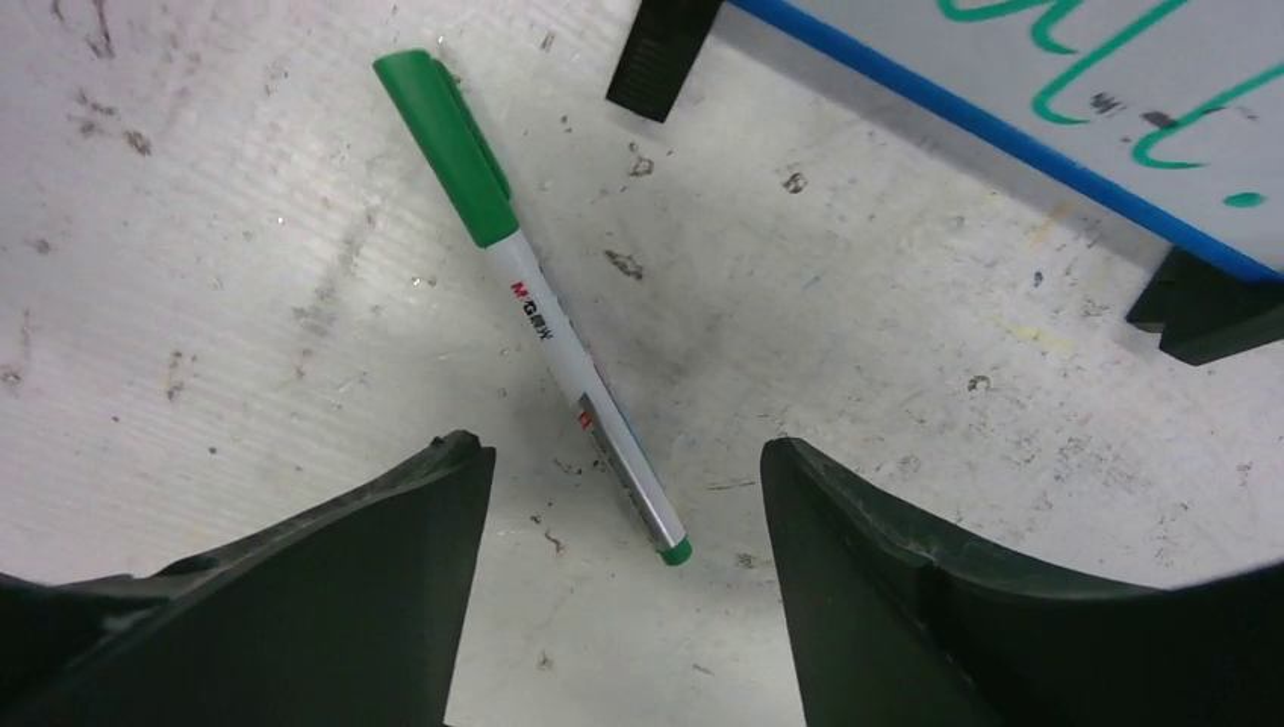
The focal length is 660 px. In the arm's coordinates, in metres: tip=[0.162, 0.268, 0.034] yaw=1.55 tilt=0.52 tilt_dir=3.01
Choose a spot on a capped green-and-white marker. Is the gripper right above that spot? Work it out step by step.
Capped green-and-white marker: pixel (523, 296)
Spot straight below the gripper: (619, 398)
Gap right in the image ≈ -0.024 m
Gap up in the image ≈ 0.030 m
Image right, in the arm's axes = (cos(yaw), sin(yaw)) = (cos(1.55), sin(1.55)) = (0.021, 1.000)
Image up, in the arm's axes = (-sin(yaw), cos(yaw)) = (-1.000, 0.021)
Move = gap right * image right + gap up * image up = -0.024 * (0.021, 1.000) + 0.030 * (-1.000, 0.021) = (-0.031, -0.023) m
Target = tip + move = (0.162, 0.268) + (-0.031, -0.023) = (0.131, 0.245) m
Length of the move = sqrt((-0.031)^2 + (-0.023)^2) = 0.039 m
Lined up (within 0.02 m)? 0.039 >= 0.02, so no
